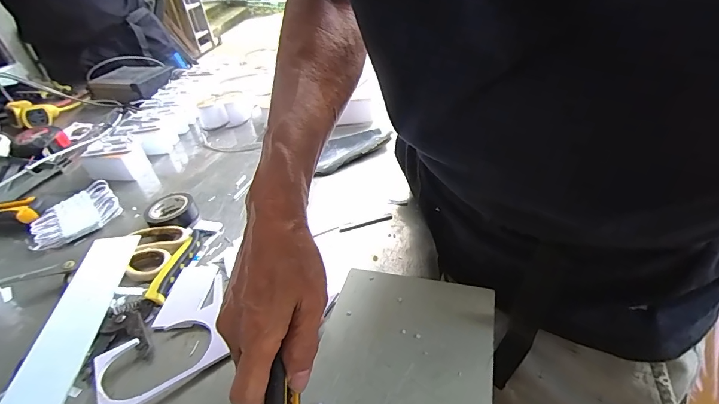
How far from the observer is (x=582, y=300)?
304 millimetres

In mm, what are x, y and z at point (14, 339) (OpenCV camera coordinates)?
(-395, 157, 430)

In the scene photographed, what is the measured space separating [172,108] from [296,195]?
0.526m

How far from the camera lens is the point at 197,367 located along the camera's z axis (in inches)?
12.11

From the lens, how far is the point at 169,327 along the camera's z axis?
13.42 inches

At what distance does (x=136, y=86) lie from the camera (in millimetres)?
809

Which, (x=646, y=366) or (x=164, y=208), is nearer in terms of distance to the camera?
(x=646, y=366)

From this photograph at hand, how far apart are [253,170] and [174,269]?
208 millimetres

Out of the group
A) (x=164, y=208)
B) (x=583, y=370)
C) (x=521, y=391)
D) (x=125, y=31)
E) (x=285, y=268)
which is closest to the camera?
(x=285, y=268)

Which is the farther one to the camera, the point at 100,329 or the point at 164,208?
the point at 164,208

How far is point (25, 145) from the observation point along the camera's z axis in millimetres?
650

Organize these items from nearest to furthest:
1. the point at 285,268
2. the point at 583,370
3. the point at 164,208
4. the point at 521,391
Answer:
the point at 285,268 < the point at 583,370 < the point at 521,391 < the point at 164,208

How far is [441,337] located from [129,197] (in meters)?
0.471

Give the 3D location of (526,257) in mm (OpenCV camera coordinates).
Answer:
(124, 41, 278)

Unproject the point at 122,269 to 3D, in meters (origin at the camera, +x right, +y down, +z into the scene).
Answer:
(-0.252, 0.072, 0.401)

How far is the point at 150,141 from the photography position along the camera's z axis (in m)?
0.615

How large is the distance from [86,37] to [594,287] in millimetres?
1224

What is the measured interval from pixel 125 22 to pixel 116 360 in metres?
1.033

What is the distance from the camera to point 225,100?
676 mm

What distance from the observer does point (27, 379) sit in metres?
0.303

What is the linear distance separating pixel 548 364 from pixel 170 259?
1.294 feet

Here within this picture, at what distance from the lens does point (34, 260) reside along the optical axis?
0.449m

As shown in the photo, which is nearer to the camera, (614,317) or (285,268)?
(285,268)
